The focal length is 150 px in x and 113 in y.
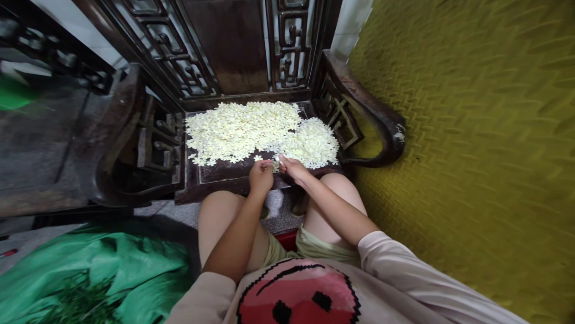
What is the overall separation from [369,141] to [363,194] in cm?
25.0

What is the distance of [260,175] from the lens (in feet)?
1.075

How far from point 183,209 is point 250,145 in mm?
645

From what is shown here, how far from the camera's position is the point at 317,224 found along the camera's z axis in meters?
0.370

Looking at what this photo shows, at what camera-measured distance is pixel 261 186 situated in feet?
1.028

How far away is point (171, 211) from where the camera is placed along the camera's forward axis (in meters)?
0.757

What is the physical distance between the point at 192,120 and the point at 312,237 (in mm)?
674

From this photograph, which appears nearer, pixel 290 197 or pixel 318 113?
pixel 318 113

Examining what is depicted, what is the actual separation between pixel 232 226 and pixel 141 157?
1.055 ft

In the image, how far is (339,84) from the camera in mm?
437

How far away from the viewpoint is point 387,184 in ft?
1.316

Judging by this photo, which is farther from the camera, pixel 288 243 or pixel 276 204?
pixel 276 204

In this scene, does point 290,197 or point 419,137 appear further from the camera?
point 290,197

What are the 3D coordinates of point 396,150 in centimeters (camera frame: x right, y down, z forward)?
(22.7, -3.2, 31.3)

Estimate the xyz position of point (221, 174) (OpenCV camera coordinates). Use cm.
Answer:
(-23.4, 6.0, 51.3)

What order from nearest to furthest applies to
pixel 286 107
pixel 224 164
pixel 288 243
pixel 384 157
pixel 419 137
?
pixel 419 137 → pixel 384 157 → pixel 288 243 → pixel 224 164 → pixel 286 107

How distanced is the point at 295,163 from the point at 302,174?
4.3 centimetres

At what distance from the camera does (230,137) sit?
1.633 feet

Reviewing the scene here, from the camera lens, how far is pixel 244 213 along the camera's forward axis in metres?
0.285

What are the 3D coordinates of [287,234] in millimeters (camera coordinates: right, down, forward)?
(-2, 318, 477)

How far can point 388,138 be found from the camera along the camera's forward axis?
0.319m

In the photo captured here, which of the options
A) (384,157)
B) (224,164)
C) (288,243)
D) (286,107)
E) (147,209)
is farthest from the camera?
(147,209)

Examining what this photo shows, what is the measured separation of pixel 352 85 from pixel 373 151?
253 mm
